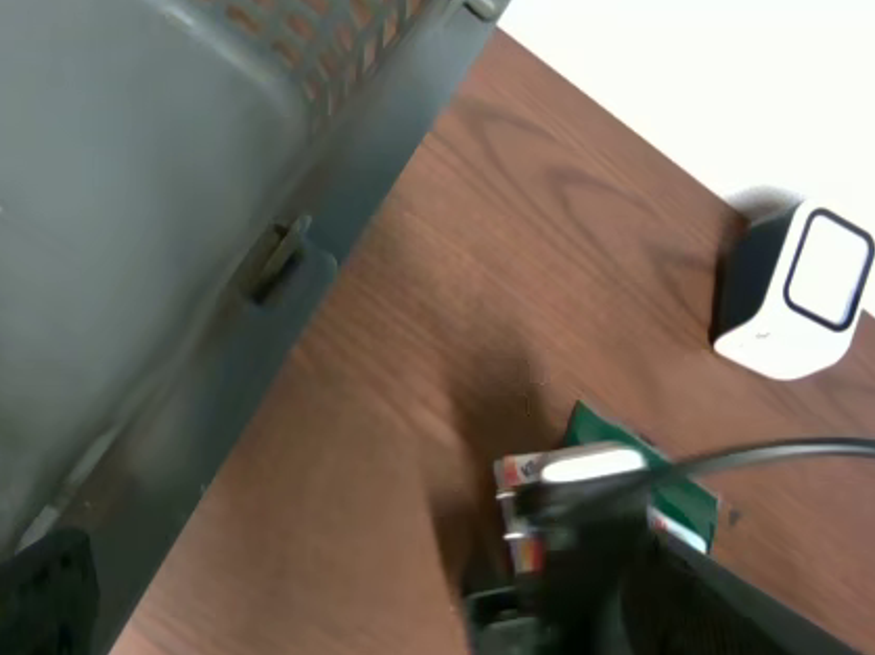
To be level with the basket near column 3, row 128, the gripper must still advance 0.320 metres.
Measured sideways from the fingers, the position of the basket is 0.199 metres to the left.
